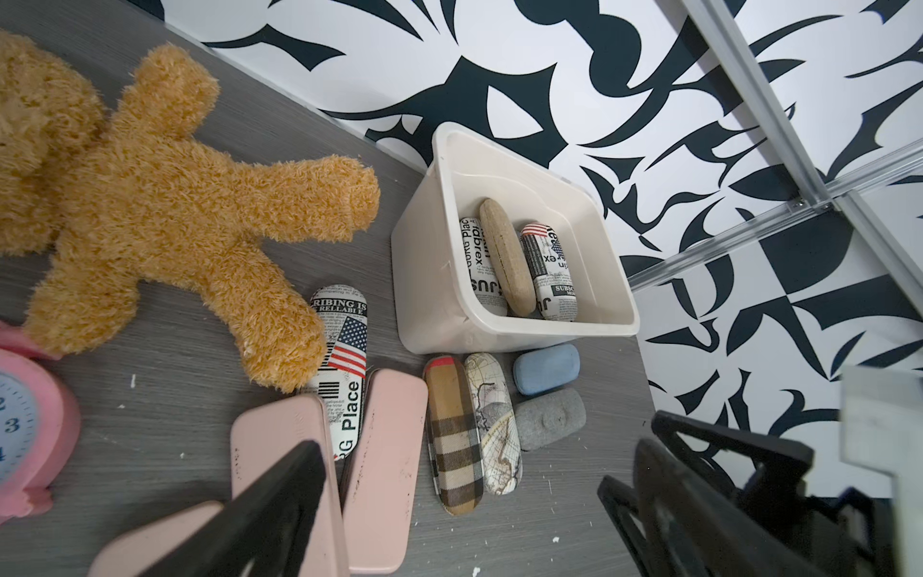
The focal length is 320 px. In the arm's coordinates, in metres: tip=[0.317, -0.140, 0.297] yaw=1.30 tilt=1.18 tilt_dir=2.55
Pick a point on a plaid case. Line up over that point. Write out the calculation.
Plaid case: pixel (453, 441)
Spot straight below the gripper: (273, 495)
Offset right in the picture ≈ 0.158 m
Offset up in the picture ≈ 0.050 m
Picture right, in the arm's axes = (cos(yaw), sin(yaw)) = (cos(1.30), sin(1.30)) = (0.267, 0.964)
Picture up, in the arm's axes = (-sin(yaw), cos(yaw)) = (-0.964, 0.267)
Move = offset right × picture right + offset up × picture up = 0.158 × (0.267, 0.964) + 0.050 × (-0.964, 0.267) = (-0.006, 0.166) m
Target = tip + move = (0.317, -0.140) + (-0.006, 0.166) = (0.311, 0.026) m
Length of the move = √((-0.006)² + 0.166²) = 0.166 m
Lined up before moving (within 0.02 m)? 0.166 ≥ 0.02, so no
